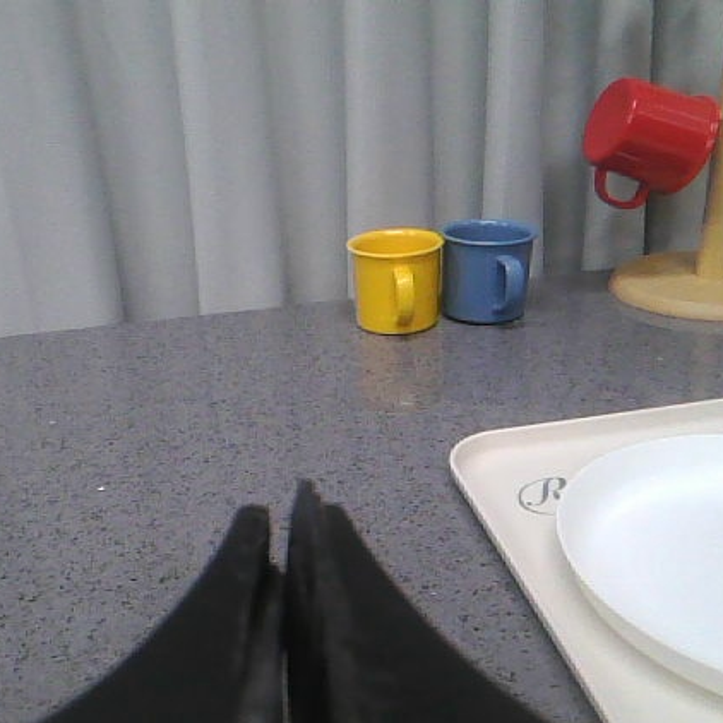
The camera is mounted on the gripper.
Operator: Estimate the red mug located at column 653, row 132's real width, not how big it looks in the image.
Robot: ~0.092 m
Operator: Tell me the distance from the camera to the red mug located at column 653, row 132.
Robot: ~0.613 m
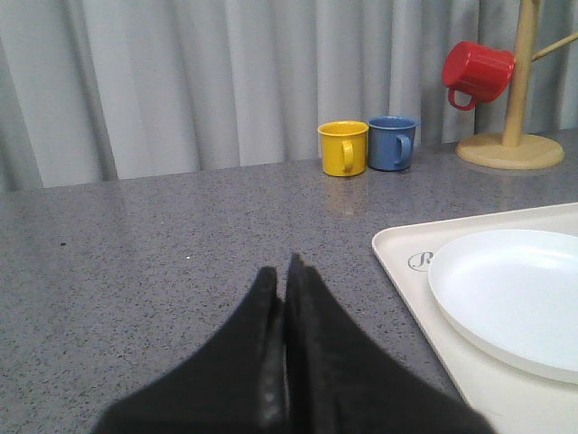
Operator: Tell me the distance from the camera to the white plate located at column 504, row 285.
Robot: ~0.394 m
